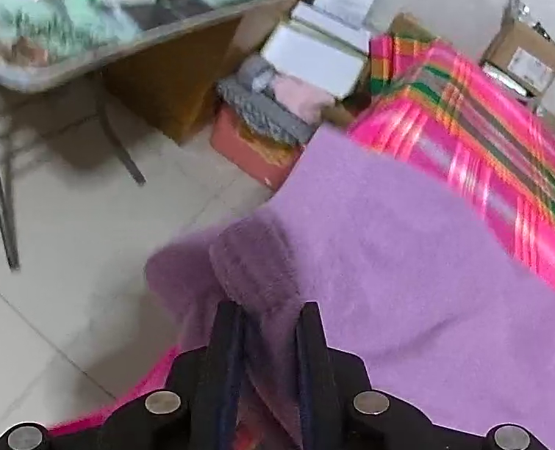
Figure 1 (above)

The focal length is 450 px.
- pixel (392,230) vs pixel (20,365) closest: pixel (392,230)
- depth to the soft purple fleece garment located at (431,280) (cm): 20.2
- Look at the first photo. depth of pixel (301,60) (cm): 120.6
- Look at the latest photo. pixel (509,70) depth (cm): 111.8
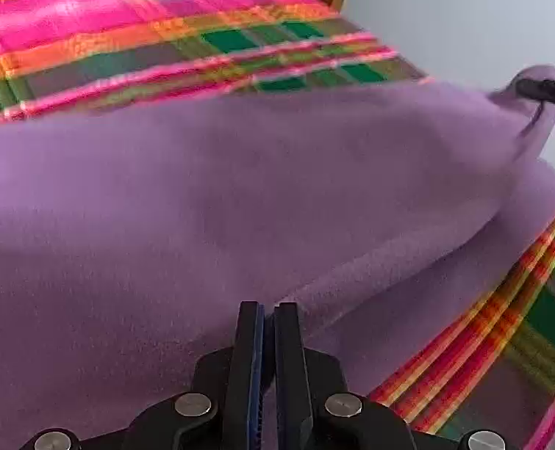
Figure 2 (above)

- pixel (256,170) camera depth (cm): 20.1
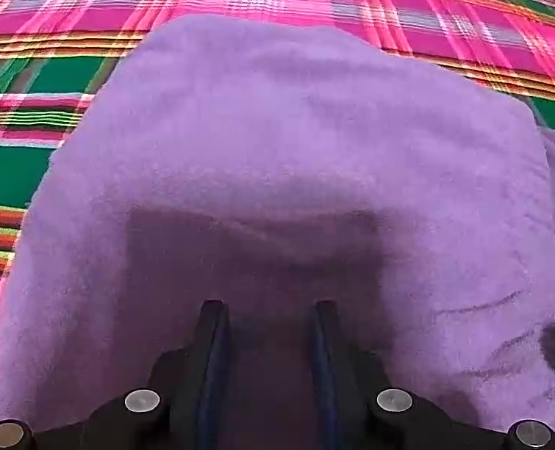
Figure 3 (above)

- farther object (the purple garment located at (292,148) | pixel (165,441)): purple garment located at (292,148)
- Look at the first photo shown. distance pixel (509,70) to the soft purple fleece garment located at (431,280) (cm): 118.3
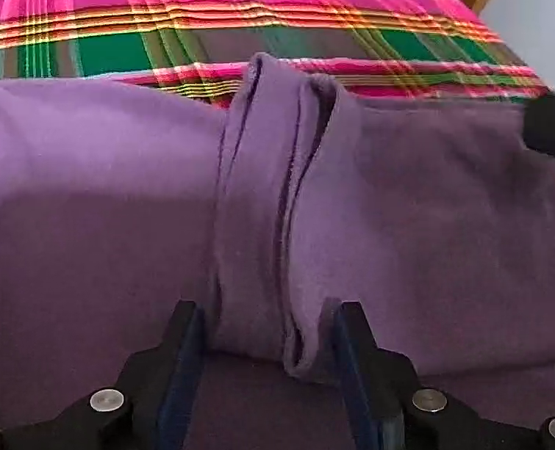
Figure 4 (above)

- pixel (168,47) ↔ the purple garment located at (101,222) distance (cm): 12.4
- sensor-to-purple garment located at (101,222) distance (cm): 13.1
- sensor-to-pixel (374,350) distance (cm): 9.5
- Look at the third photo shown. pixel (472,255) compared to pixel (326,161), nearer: pixel (472,255)
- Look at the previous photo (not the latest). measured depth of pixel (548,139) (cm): 19.2
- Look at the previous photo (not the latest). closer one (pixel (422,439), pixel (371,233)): pixel (422,439)
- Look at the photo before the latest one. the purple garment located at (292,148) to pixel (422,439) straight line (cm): 11.1
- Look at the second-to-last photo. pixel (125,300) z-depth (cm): 12.4
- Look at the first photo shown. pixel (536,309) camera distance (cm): 22.3
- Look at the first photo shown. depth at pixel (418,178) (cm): 24.8
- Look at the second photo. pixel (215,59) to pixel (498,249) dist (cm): 21.7
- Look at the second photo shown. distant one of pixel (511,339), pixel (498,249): pixel (498,249)
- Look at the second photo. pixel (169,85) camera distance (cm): 26.0
